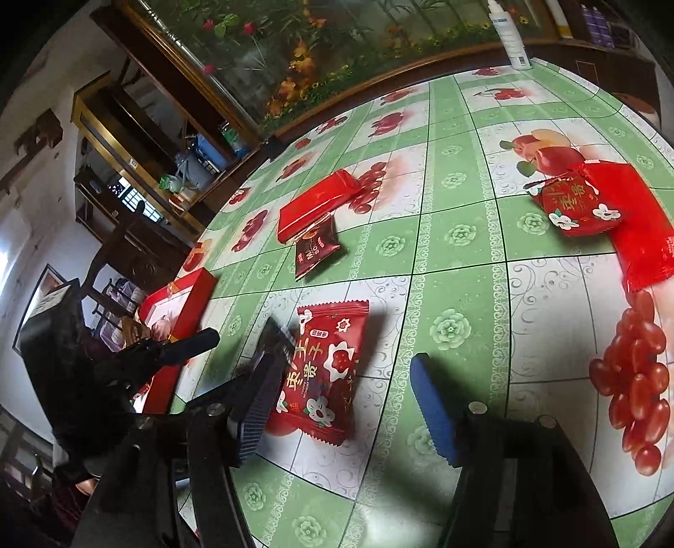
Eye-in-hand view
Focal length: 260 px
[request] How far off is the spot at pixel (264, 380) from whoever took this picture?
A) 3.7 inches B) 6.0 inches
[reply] A) 3.7 inches
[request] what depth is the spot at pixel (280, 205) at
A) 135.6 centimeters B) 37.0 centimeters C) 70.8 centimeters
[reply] B) 37.0 centimeters
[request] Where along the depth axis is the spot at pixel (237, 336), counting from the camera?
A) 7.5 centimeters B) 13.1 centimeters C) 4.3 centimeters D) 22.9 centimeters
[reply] D) 22.9 centimeters
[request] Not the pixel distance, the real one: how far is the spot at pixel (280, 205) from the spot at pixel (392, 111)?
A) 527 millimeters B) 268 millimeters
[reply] B) 268 millimeters
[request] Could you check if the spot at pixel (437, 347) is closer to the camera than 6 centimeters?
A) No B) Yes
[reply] A) No
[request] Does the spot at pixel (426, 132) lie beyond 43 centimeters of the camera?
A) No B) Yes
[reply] A) No
